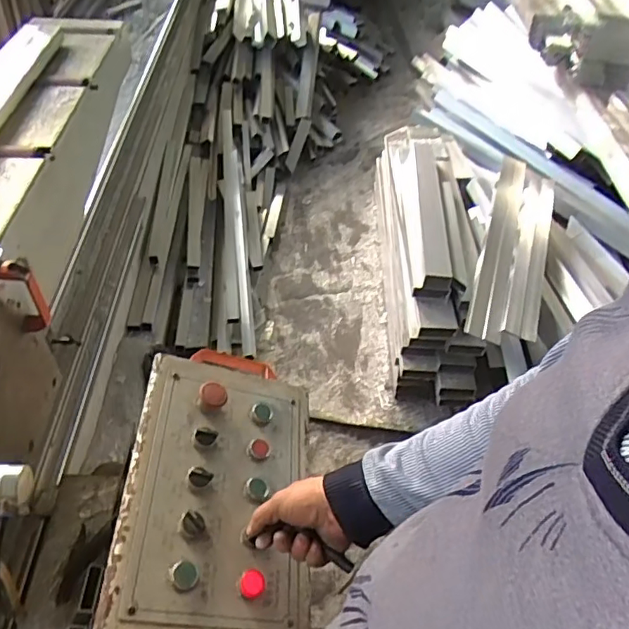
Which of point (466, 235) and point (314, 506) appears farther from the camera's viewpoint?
point (466, 235)

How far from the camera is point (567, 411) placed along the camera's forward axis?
9.48 inches

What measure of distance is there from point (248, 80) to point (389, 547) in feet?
8.370

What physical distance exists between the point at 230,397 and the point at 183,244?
1.141 metres

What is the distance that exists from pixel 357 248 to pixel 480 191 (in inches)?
20.30

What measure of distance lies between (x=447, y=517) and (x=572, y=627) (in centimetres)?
16.0

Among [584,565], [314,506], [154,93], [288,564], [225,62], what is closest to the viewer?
[584,565]

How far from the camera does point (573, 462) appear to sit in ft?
0.705

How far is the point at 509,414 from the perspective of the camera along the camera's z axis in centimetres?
29.7

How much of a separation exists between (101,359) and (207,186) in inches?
36.76

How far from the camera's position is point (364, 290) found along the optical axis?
6.323 ft

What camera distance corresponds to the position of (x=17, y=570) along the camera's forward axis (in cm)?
90.4

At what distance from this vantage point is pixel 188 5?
8.015ft

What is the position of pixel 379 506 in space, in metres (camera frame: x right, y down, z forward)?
(0.065, 0.192, 0.541)

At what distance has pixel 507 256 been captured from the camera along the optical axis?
1495 millimetres

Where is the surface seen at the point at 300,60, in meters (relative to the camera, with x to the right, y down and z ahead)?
(-0.067, -1.248, 2.654)

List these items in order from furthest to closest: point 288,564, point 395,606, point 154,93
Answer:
point 154,93 → point 288,564 → point 395,606

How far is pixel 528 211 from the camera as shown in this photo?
65.17 inches

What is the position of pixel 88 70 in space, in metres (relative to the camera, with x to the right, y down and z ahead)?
(-0.482, -0.520, 1.153)

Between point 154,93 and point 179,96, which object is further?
point 179,96

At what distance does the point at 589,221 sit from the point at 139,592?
1.792 meters

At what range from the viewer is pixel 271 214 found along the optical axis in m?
2.163

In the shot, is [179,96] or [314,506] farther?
[179,96]
